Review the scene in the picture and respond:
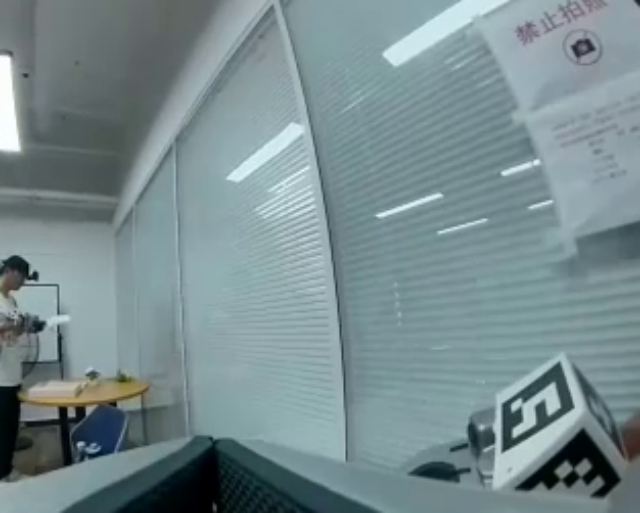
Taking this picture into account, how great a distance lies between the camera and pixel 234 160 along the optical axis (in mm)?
1272

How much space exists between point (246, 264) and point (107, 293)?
296.9cm

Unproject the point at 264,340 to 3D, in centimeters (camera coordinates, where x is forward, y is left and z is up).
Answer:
(103.9, 18.2, -29.1)

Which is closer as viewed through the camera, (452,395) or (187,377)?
(452,395)

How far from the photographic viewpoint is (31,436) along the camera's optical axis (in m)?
1.916

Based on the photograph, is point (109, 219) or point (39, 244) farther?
point (109, 219)

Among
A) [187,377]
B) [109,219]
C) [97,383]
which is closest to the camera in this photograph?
[187,377]

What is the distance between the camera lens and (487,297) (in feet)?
1.966

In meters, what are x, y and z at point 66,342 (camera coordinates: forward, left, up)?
(2.612, 2.811, -0.964)

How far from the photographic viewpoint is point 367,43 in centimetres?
81.1

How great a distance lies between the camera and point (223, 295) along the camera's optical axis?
49.48 inches

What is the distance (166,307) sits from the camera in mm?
1751

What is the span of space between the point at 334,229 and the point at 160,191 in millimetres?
1639

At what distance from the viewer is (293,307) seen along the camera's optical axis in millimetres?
955

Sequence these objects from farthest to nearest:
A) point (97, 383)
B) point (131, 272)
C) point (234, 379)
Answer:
point (131, 272)
point (97, 383)
point (234, 379)

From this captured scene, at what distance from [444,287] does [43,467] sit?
3000 mm

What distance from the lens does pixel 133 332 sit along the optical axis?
7.742ft

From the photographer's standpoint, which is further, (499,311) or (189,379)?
(189,379)

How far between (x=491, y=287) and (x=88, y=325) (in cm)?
378.1

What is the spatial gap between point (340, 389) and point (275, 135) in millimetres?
854

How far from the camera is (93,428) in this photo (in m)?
1.025

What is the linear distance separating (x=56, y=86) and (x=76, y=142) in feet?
2.973

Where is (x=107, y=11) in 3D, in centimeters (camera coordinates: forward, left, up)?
(173.4, 148.4, 204.3)
